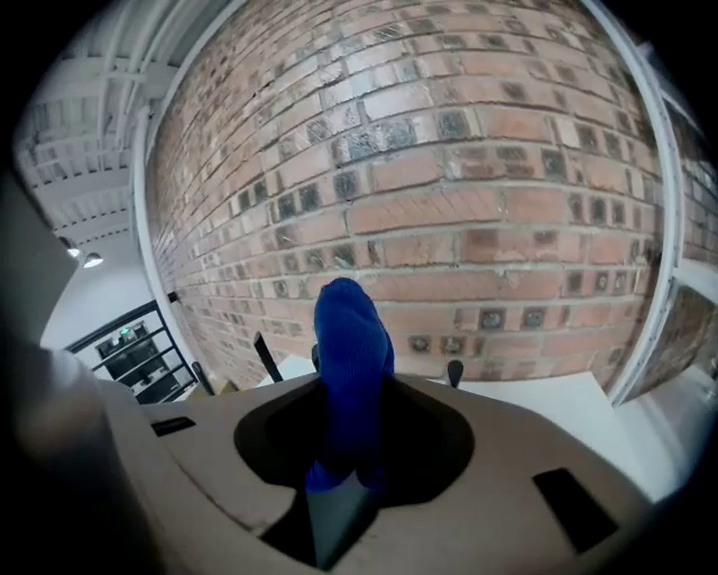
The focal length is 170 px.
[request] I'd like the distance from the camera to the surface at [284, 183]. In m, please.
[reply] Approx. 0.310 m
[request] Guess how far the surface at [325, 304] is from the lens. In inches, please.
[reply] Approx. 3.8 in
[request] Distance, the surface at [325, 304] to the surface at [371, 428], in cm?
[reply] Approx. 7.6 cm
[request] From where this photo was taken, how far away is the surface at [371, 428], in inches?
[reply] Approx. 3.1 in
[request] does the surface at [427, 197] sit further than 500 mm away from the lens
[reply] No
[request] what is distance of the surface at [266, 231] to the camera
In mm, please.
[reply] Approx. 371 mm
